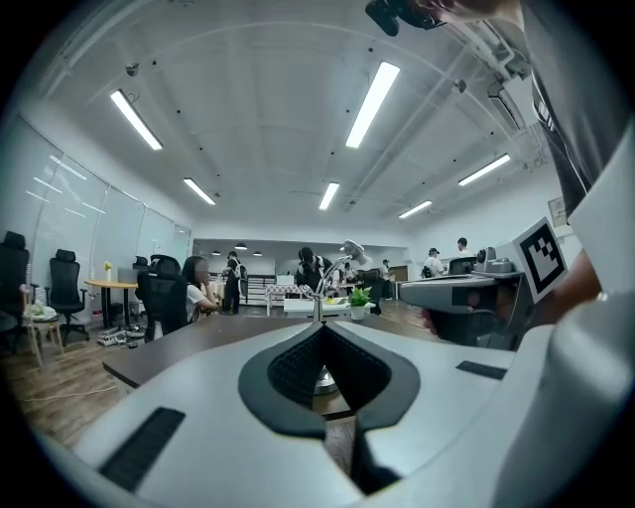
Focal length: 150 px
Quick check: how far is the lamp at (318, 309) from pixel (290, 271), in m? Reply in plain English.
Looks like 5.3 meters.
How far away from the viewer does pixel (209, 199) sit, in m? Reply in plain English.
It's 3.0 meters away.
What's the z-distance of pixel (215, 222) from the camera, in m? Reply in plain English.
Close to 4.2 meters.
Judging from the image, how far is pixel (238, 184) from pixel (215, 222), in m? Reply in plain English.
About 1.5 meters.
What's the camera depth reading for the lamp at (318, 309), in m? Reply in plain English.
0.4 meters.
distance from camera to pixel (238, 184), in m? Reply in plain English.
The camera is 3.9 meters from pixel (238, 184).
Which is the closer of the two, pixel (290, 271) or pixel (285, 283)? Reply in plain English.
Pixel (285, 283) is closer.
